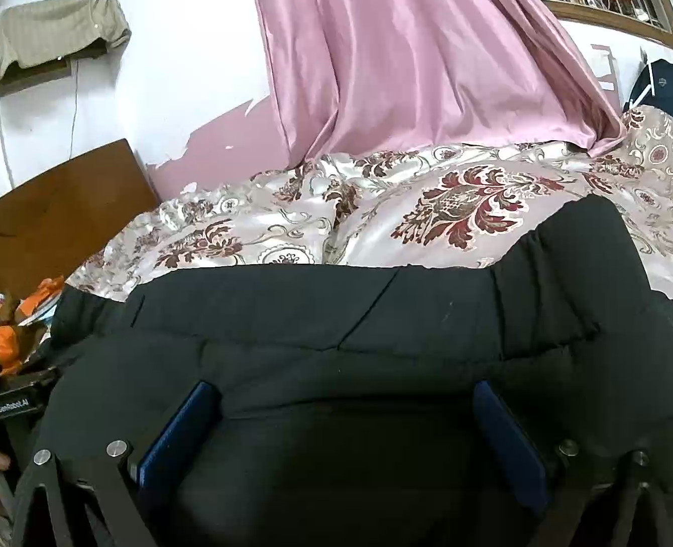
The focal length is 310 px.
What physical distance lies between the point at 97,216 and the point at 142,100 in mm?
628

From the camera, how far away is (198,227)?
0.55 meters

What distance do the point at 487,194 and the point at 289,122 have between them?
2.792 ft

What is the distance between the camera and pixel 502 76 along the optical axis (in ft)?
2.20

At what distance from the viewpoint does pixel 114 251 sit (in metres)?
0.98

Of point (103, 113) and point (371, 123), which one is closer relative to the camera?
point (371, 123)

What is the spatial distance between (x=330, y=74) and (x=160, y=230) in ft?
2.71

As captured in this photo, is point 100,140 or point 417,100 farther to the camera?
point 100,140

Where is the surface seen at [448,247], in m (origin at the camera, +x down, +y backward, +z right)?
(-0.023, -0.254, 0.096)

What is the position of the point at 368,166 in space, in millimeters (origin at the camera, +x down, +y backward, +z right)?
(-273, -756, 81)

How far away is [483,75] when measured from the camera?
0.69 m

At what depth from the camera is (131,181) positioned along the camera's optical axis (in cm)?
124.2

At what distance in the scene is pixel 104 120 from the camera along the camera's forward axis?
3.629ft

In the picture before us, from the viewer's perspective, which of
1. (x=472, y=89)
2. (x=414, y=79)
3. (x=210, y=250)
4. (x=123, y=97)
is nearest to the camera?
(x=210, y=250)

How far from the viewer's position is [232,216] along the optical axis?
0.54 metres

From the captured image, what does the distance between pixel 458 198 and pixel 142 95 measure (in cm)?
160.3

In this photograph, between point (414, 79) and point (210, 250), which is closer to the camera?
point (210, 250)

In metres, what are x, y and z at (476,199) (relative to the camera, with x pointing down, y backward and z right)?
(-0.075, -0.280, 0.139)

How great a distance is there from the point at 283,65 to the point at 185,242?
0.71m

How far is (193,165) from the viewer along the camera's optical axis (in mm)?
1298

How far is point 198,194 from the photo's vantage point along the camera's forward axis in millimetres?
1062

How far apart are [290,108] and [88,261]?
95.7 cm

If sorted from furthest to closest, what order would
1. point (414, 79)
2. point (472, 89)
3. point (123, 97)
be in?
point (123, 97), point (414, 79), point (472, 89)
